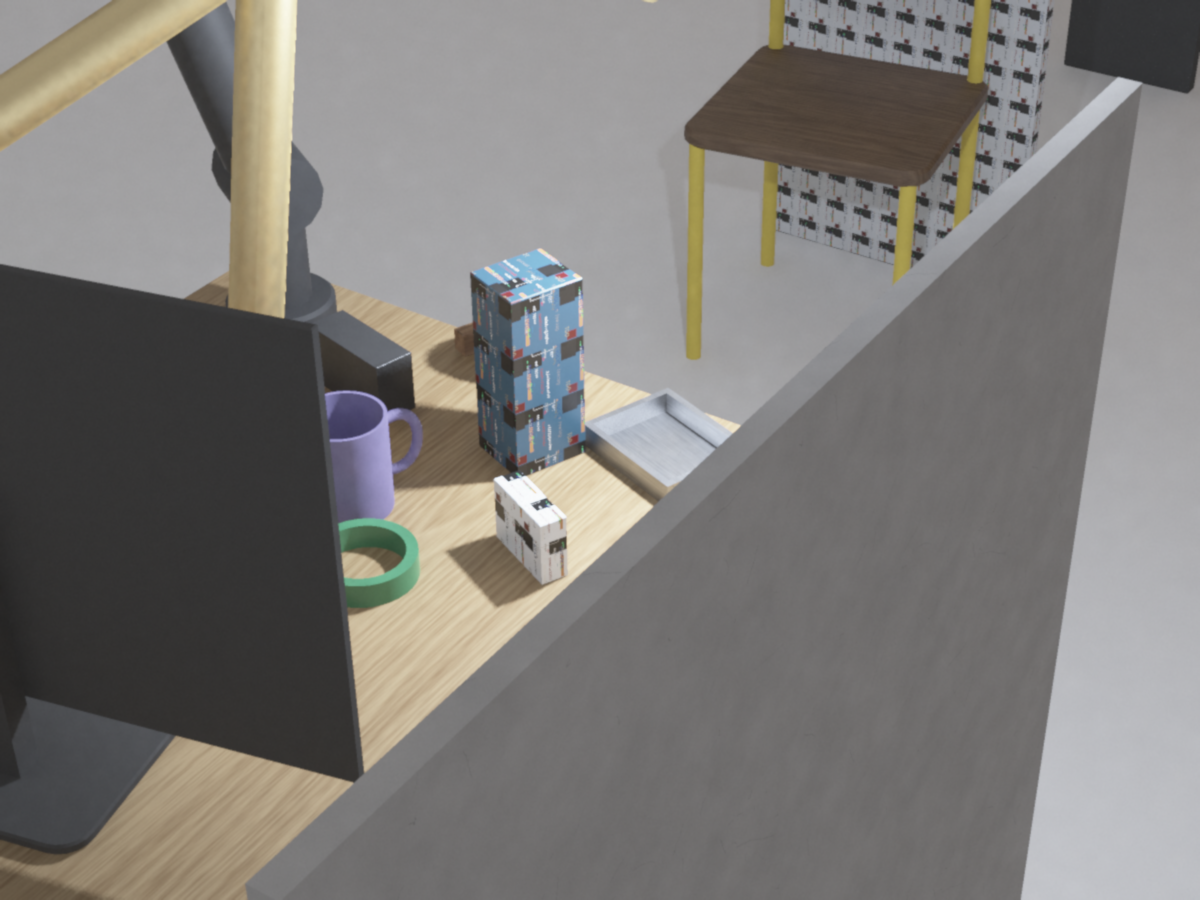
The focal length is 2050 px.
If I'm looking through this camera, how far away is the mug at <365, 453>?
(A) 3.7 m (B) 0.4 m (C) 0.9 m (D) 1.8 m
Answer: D
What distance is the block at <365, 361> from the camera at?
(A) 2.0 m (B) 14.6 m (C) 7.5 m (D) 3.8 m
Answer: A
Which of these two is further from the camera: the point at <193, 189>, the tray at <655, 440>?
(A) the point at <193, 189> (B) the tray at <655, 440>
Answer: A
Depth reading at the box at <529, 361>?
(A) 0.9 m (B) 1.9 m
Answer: B
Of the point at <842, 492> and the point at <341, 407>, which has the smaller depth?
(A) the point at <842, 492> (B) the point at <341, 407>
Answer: A
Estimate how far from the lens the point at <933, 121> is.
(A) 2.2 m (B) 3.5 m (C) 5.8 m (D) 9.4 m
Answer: B
